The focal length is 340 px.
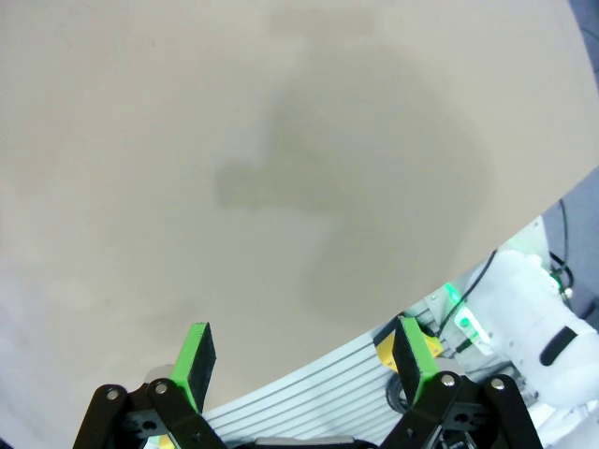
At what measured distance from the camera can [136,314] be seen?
1.026 ft

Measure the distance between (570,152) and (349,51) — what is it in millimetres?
269

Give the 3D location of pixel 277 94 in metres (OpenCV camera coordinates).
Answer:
(-0.017, -0.102, 0.242)

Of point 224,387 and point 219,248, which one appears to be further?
point 224,387

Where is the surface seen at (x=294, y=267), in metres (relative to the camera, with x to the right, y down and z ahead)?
(-0.005, 0.032, 0.305)

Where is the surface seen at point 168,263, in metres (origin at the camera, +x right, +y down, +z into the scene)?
(-0.119, 0.029, 0.292)

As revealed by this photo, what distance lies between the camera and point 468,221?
0.998ft

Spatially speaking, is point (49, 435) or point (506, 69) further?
point (49, 435)

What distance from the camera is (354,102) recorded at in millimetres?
250

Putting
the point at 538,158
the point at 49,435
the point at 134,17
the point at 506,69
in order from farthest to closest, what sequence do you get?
1. the point at 49,435
2. the point at 538,158
3. the point at 506,69
4. the point at 134,17

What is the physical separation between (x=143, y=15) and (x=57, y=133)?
12.2 cm

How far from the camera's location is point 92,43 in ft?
0.672

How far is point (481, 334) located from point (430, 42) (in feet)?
1.358

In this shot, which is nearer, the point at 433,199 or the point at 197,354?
the point at 197,354

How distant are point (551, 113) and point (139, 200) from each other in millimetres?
401

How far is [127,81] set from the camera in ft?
0.734

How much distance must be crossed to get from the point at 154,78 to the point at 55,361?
366mm

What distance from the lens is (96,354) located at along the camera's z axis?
332mm

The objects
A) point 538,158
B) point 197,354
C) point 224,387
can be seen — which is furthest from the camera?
point 224,387

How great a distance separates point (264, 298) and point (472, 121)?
9.89 inches

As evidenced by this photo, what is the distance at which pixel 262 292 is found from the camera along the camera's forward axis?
12.35 inches

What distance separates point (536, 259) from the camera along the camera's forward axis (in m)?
0.462

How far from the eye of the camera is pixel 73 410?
0.377m
